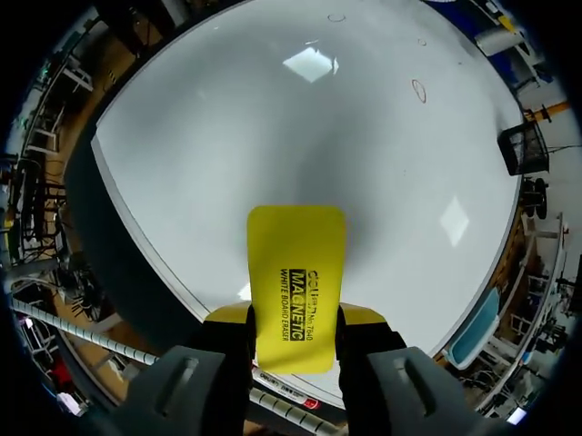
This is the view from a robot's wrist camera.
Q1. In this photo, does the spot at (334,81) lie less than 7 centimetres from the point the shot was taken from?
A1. no

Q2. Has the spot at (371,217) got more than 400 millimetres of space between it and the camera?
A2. no

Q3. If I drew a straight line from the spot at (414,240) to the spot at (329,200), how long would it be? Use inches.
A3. around 3.6 inches

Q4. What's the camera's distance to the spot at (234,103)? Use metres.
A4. around 0.149 metres

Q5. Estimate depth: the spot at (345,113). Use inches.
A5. around 6.0 inches

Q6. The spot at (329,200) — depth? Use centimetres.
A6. around 15.3 centimetres

